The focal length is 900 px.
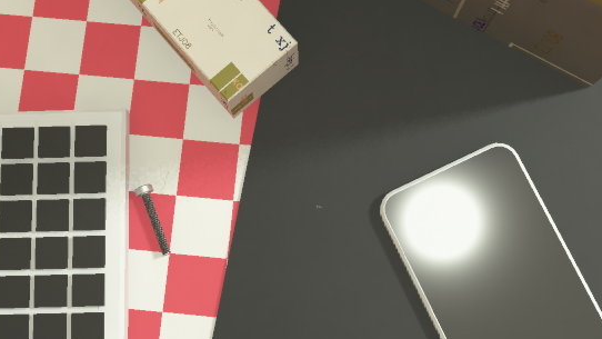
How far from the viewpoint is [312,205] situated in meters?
0.471

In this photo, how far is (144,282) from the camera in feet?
1.532

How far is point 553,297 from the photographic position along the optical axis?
1.494ft

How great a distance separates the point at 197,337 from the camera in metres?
0.463

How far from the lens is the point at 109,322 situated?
0.450 m

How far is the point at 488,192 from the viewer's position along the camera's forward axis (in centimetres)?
46.3

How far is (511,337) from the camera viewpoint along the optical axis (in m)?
0.452

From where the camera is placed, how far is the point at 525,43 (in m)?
0.468

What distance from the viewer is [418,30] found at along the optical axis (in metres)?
0.485
